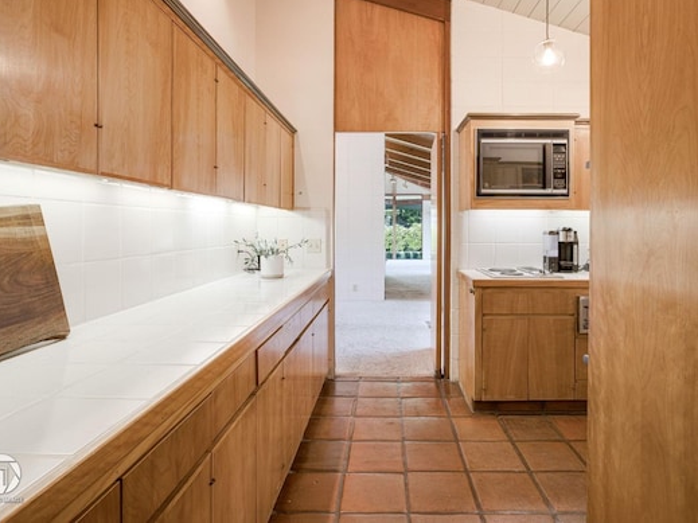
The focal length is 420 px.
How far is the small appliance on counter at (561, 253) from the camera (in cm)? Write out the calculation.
Edge pixels: (562, 227), (562, 272)
Real span: about 34.8 cm
Span in the image = 272 - 227 = 45 px
Depth = focal length * real span / span in the image = 420 * 34.8 / 45 = 324.8 cm
